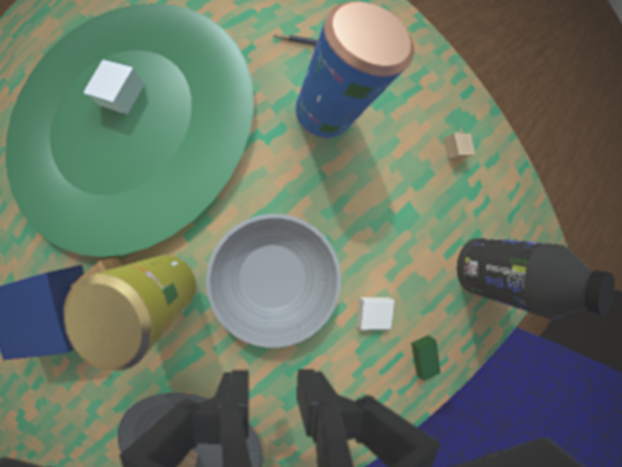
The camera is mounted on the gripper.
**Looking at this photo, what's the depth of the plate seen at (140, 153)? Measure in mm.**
The depth is 247 mm.

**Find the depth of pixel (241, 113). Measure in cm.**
About 25.3 cm from the camera.

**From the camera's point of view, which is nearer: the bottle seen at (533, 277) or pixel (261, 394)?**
The bottle seen at (533, 277) is in front.

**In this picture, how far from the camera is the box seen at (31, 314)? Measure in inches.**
The box seen at (31, 314) sits about 6.9 in away.

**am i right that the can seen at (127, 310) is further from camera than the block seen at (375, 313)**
No.

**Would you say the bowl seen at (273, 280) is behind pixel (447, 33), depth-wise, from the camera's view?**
No.

